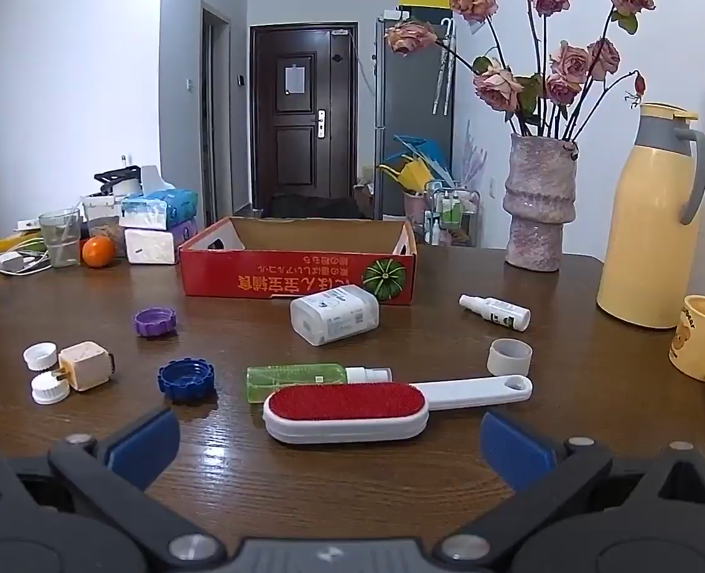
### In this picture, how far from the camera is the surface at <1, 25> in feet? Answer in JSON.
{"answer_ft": 8.1}

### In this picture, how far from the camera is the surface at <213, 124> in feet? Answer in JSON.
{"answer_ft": 13.4}

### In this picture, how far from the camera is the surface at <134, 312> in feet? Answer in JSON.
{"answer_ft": 1.9}

